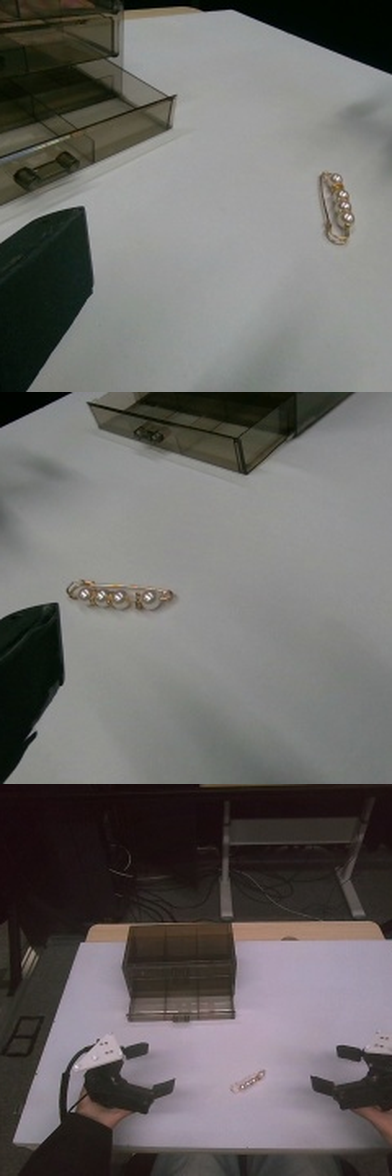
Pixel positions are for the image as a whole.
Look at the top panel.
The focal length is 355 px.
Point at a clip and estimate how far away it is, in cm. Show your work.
Pixel: (338, 206)
Opposite edges: (324, 209), (350, 205)
Apparent size = √((350 − 324)² + (209 − 205)²) = 26 px
Actual size ≈ 1.8 cm
Depth = focal length × actual size / apparent size = 355 × 1.8 / 26 = 24.6 cm
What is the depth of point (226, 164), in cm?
26.9
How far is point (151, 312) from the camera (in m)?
0.163
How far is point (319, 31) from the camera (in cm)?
68.6
